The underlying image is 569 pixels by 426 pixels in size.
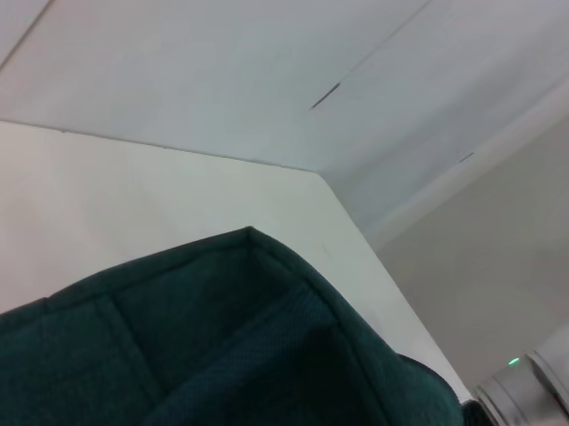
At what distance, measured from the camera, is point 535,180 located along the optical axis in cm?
145.6

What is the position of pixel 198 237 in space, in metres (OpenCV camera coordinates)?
(-0.079, 0.023, 0.541)

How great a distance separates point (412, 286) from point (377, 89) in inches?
37.64

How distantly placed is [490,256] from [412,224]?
21.0 cm

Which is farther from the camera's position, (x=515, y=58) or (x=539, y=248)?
(x=539, y=248)

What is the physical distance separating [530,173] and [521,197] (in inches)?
2.38

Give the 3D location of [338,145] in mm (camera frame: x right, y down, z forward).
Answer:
(77, -96, 838)

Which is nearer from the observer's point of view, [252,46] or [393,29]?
[252,46]

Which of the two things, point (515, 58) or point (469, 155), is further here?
point (469, 155)

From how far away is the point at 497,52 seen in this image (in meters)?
0.84

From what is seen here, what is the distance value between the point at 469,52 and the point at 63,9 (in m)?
0.57

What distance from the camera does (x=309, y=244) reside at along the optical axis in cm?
72.1

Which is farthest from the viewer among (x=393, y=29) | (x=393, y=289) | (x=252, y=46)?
(x=393, y=289)

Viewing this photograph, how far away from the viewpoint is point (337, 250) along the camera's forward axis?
0.78m

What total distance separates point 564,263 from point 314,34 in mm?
1135

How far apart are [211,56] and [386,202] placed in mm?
824

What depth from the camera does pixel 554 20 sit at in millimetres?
842

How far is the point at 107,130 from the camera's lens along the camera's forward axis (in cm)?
51.7

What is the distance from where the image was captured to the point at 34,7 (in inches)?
14.24

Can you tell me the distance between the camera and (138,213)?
1.615 ft

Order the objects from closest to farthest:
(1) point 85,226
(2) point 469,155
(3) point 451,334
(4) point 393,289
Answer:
1. (1) point 85,226
2. (4) point 393,289
3. (2) point 469,155
4. (3) point 451,334

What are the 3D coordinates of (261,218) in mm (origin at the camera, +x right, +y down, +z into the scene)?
(-26, 6, 662)

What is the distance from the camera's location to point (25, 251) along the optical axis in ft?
1.24
